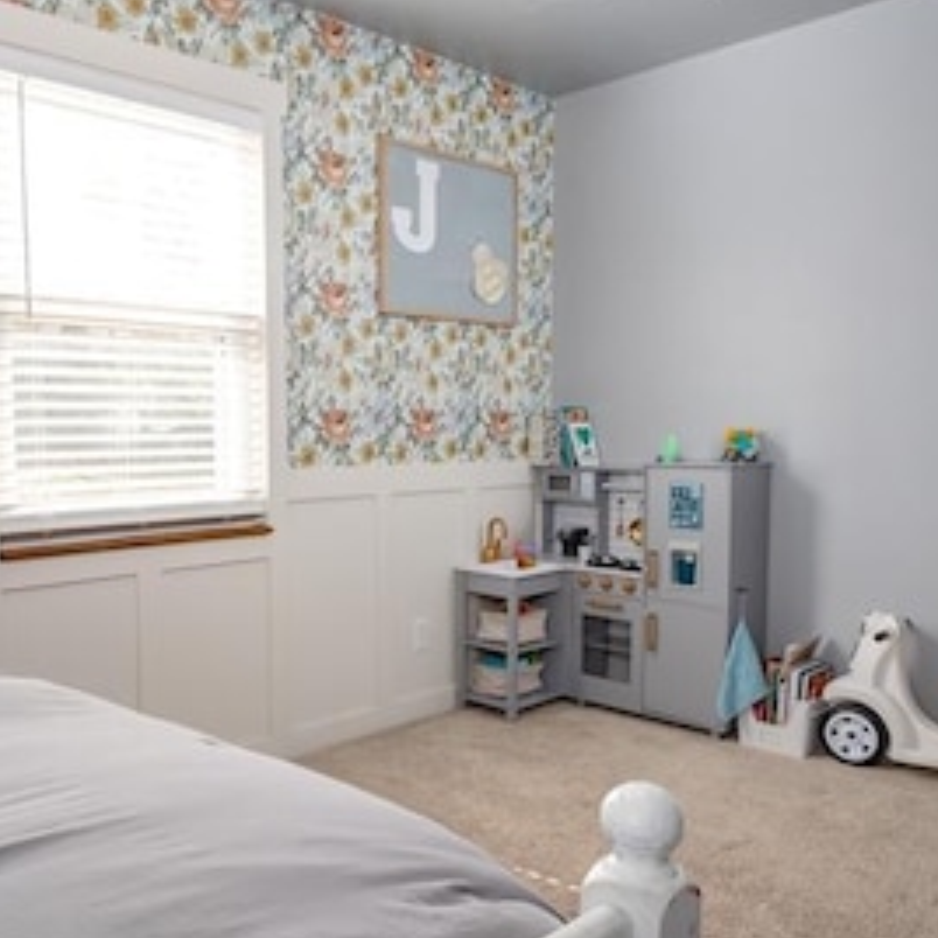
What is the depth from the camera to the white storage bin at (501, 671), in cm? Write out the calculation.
Opposite edges: (470, 673), (542, 676)
Physical size across the view: about 28.2 cm
Size in pixels = sqrt((542 - 470)^2 + (676 - 673)^2) = 72 px
Focal length: about 1010 px
Depth = focal length * physical size / size in pixels = 1010 * 28.2 / 72 = 395.6 cm
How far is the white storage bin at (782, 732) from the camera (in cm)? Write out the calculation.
Opposite edges: (736, 730), (815, 730)
Physical size across the view: about 26.6 cm
Size in pixels = 815 - 736 = 79 px
Depth = focal length * physical size / size in pixels = 1010 * 26.6 / 79 = 340.1 cm
